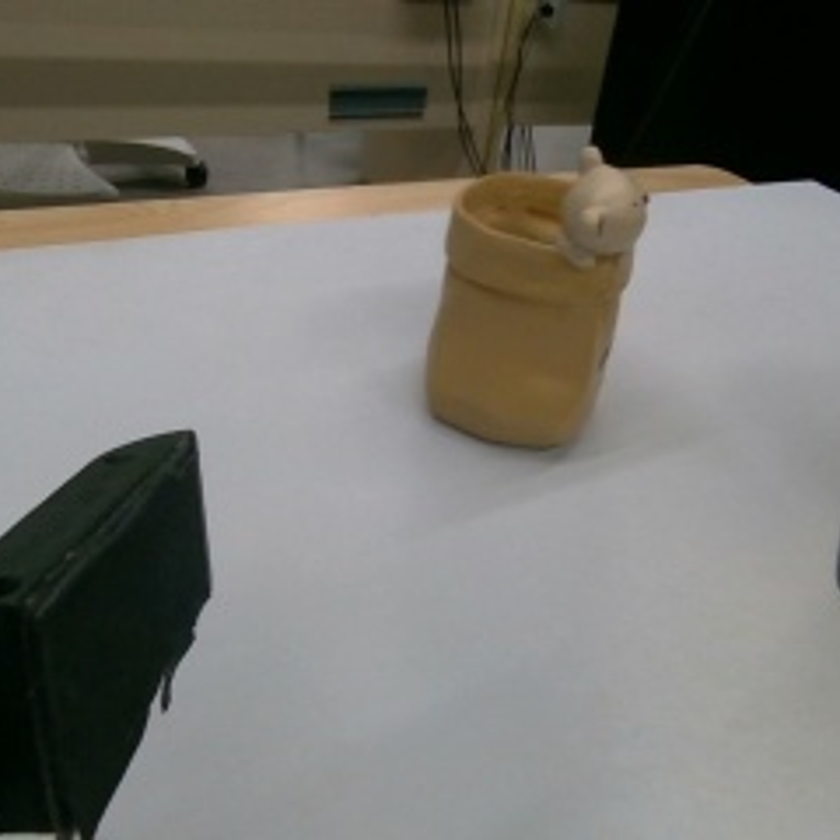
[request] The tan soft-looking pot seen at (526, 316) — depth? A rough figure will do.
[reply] About 10 inches.
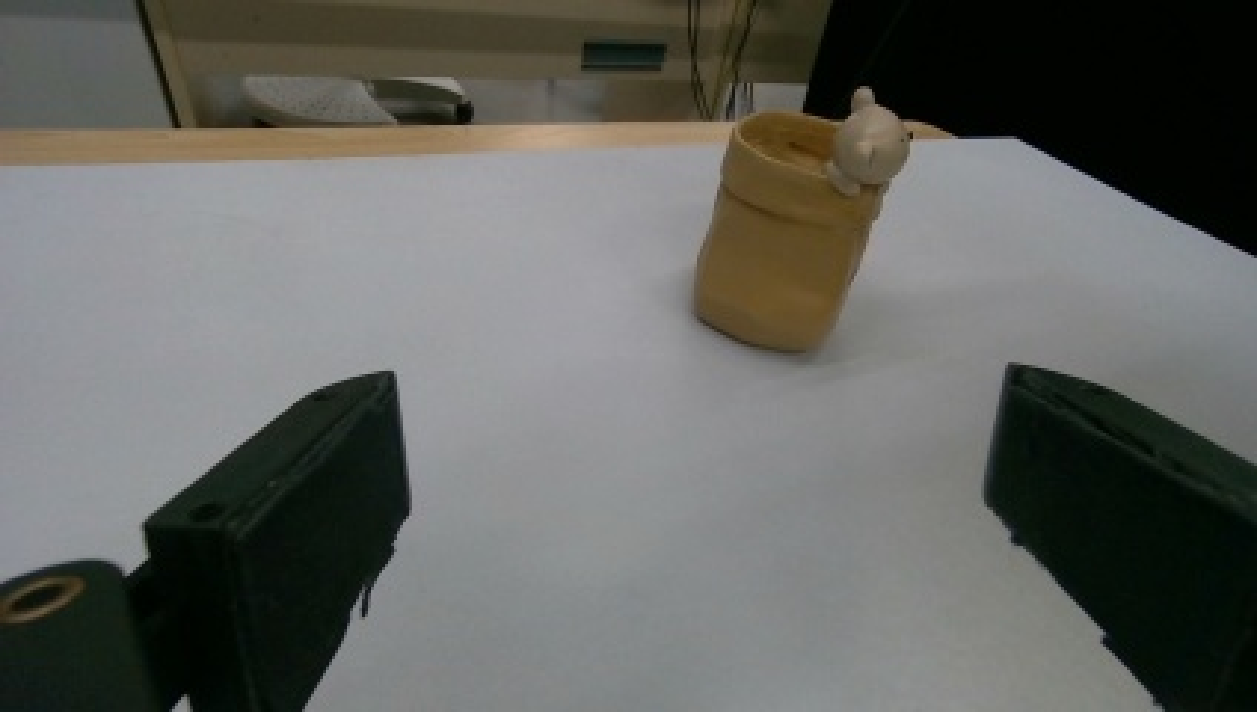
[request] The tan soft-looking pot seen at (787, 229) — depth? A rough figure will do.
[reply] About 10 inches.
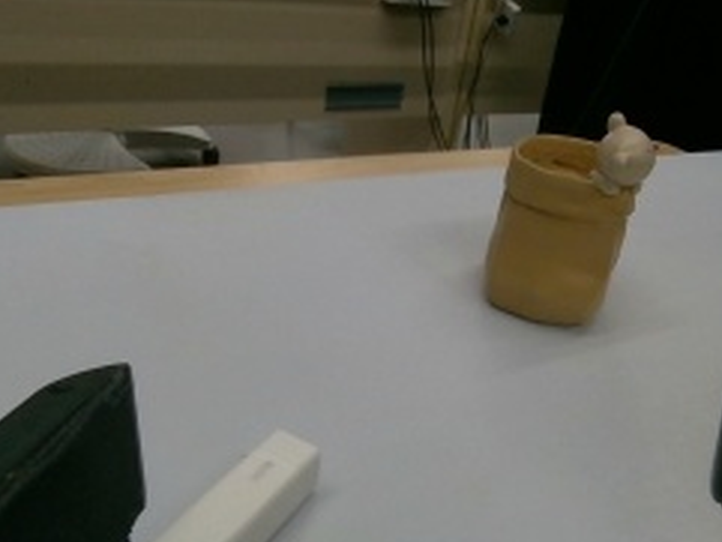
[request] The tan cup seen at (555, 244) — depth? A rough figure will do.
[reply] About 13 inches.
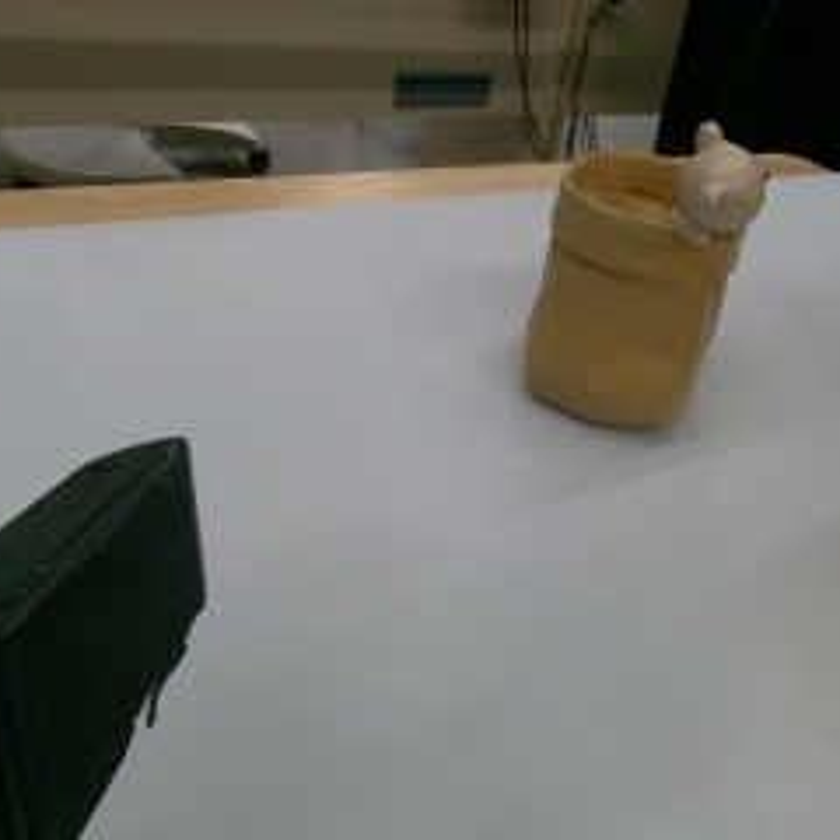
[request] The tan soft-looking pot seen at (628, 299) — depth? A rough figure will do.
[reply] About 10 inches.
